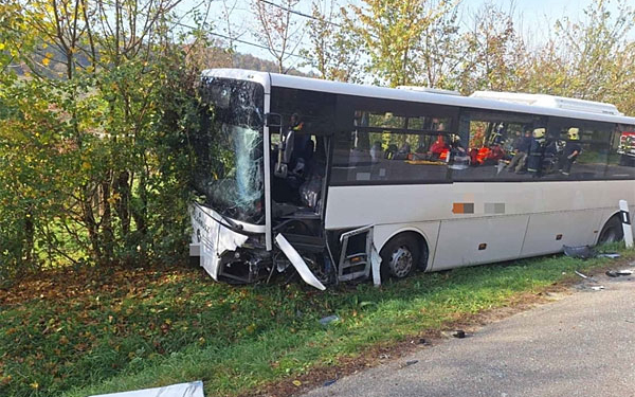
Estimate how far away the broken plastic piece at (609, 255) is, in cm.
816.4
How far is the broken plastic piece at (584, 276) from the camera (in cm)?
672.7
